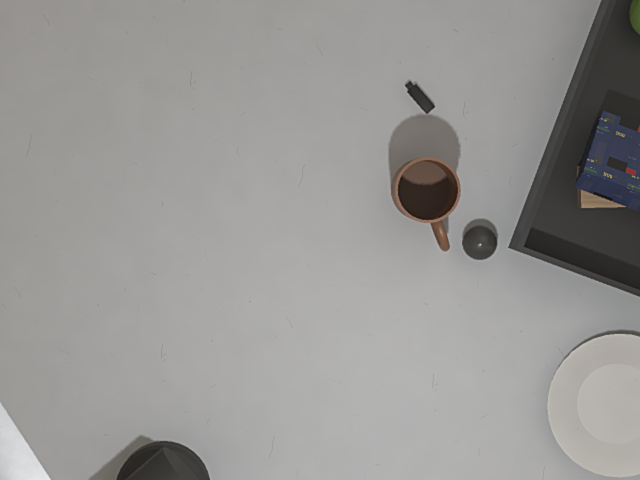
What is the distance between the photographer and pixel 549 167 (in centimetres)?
187.5

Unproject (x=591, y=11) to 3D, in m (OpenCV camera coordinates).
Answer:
(0.309, -0.260, 1.944)

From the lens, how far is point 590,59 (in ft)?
6.138

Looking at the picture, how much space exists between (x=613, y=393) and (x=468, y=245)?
242 mm

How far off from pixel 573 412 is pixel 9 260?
2.194 ft

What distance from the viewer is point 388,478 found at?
1963 mm

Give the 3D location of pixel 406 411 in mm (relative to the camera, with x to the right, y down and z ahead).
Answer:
(99, 197, 1960)

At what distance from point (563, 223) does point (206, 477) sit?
0.498 metres

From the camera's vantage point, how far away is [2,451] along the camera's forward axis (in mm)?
1377

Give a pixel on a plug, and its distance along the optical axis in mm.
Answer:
(419, 97), 1939 mm

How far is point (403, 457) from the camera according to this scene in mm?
1962

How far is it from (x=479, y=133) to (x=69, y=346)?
52.9 centimetres

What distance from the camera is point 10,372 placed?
195.9cm

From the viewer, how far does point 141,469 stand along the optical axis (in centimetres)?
186.1

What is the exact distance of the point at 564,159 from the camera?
1.947 m
